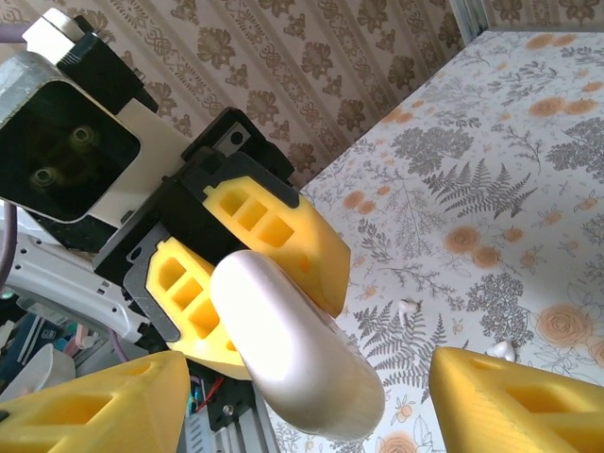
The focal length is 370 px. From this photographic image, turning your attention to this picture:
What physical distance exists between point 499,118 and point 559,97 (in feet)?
0.250

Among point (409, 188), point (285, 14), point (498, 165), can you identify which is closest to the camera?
point (498, 165)

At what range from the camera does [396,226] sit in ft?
1.737

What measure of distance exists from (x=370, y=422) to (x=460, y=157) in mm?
526

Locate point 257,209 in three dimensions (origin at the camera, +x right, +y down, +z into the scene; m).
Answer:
(-0.017, -0.006, 0.132)

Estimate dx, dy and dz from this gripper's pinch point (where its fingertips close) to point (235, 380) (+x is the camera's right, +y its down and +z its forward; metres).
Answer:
(-0.096, 0.177, 0.411)

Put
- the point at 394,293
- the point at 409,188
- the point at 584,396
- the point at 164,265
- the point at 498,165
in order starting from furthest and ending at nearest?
the point at 409,188 > the point at 498,165 > the point at 394,293 > the point at 164,265 > the point at 584,396

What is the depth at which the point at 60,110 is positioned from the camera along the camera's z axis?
0.358 ft

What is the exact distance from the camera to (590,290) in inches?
13.24

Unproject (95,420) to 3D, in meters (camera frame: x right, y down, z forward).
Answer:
(-0.035, 0.032, 0.061)

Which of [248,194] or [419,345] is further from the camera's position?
[419,345]

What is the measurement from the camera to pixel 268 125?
0.745m

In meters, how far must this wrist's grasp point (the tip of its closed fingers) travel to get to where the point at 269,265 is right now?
0.029

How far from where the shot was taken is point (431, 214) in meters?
0.506

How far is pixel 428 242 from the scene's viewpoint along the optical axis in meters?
0.479

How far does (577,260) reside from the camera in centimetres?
35.9

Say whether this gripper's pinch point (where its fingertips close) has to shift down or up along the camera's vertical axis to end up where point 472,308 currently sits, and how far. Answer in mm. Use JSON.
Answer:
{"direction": "down", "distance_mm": 52}

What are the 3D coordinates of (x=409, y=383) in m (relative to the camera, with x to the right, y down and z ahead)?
(0.108, 0.162, 0.378)

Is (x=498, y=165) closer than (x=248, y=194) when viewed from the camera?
No

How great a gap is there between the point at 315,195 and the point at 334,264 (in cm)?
58.5

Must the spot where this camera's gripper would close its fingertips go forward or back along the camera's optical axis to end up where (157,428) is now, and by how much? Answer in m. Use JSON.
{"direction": "back", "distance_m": 0.017}

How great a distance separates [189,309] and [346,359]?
0.206 ft

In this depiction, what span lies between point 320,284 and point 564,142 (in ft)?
1.569

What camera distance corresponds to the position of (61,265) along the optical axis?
425mm

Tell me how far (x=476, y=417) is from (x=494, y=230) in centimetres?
41.1

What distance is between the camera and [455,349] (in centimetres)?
8.7
